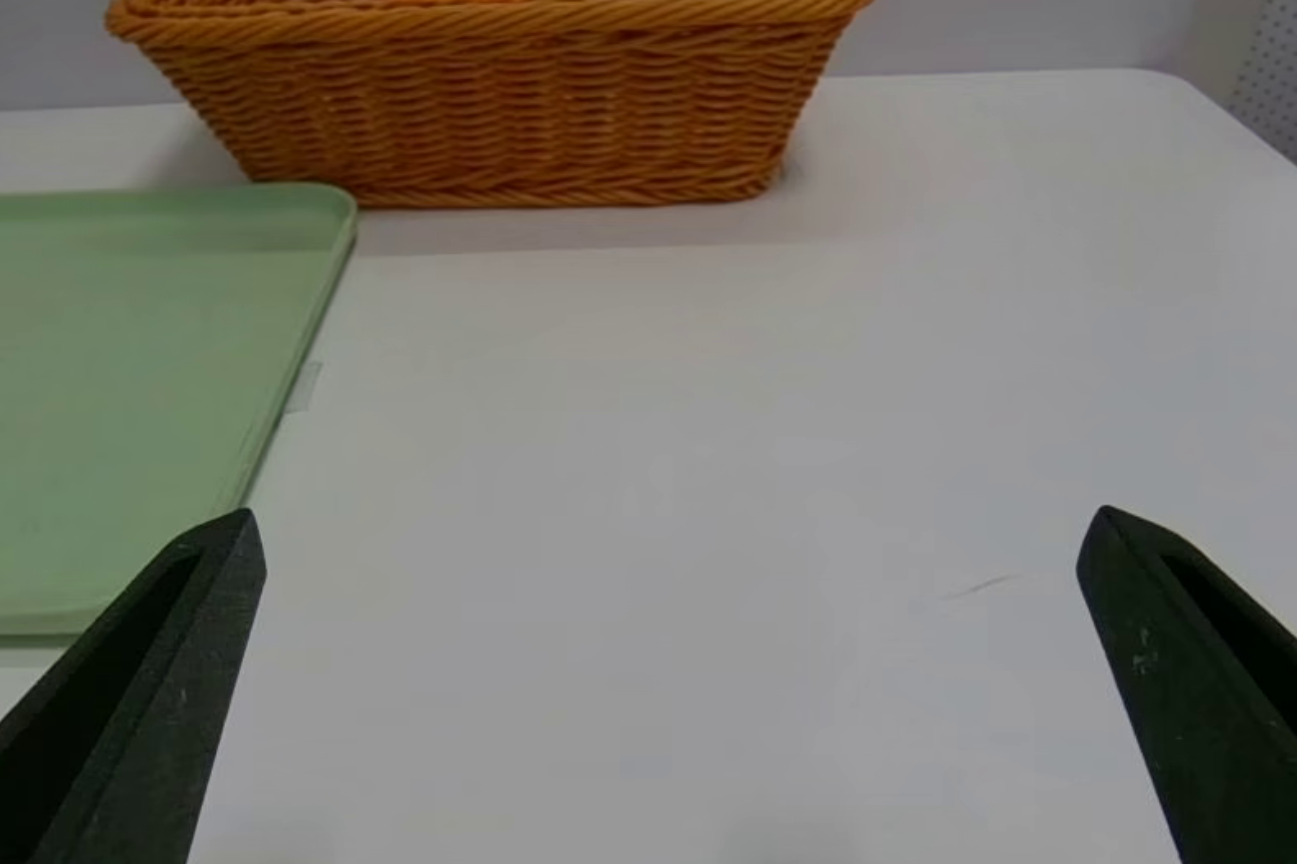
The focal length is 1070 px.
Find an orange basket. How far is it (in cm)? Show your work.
Location: (432, 100)
Endpoints: (187, 99), (807, 99)
Size in the image = 807 - 187 = 620 px
True size ≈ 24.3 cm
Depth = focal length * true size / size in the image = 1070 * 24.3 / 620 = 41.9 cm
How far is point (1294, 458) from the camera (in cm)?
29.8
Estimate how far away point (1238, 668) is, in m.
0.090
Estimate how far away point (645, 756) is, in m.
0.231
